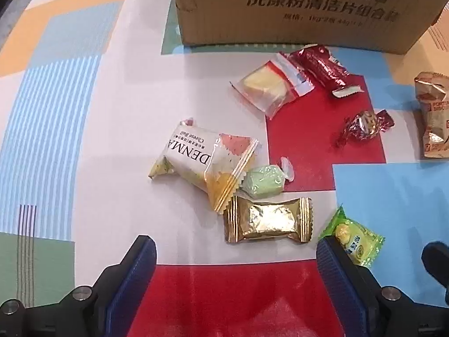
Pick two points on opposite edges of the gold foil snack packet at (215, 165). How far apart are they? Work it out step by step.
True span: about 5.0 cm
Endpoints: (169, 140), (242, 179)
Span in the image = sqrt((242 - 169)^2 + (179 - 140)^2) = 83 px
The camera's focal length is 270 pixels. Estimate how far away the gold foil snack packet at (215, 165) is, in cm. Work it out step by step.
Depth = focal length * true span / span in the image = 270 * 5.0 / 83 = 16.3 cm
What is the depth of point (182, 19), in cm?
18.5
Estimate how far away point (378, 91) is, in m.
0.22
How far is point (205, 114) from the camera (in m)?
0.20
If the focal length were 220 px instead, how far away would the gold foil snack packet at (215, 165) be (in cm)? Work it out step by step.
Depth = focal length * true span / span in the image = 220 * 5.0 / 83 = 13.3 cm
